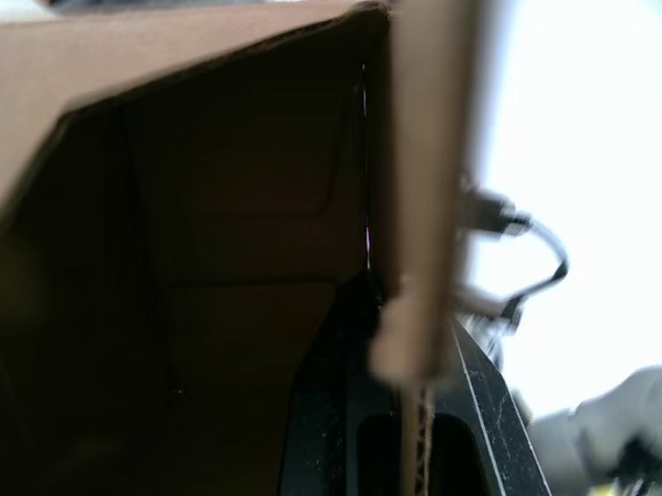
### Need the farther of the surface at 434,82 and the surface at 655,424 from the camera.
the surface at 655,424

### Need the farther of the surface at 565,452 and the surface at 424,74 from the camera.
the surface at 565,452

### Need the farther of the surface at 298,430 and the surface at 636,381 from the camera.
the surface at 636,381

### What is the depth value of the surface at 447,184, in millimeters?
57 millimetres

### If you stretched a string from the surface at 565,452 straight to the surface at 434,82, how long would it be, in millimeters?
362 millimetres

